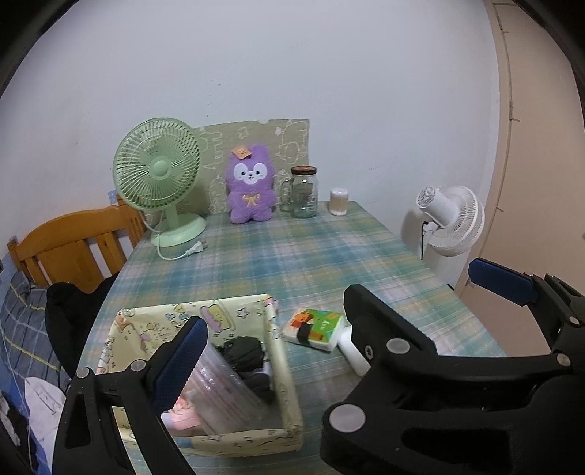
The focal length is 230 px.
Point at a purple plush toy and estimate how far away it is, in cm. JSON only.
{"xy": [251, 185], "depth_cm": 57.8}
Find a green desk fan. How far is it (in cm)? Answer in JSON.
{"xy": [161, 175], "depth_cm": 39.8}
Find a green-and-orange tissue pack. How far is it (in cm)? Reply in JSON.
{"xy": [314, 327], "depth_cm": 28.2}
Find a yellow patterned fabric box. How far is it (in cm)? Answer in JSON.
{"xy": [282, 369], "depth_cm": 17.0}
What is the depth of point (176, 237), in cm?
53.6
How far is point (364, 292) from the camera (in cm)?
9.0
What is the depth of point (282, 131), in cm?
60.5
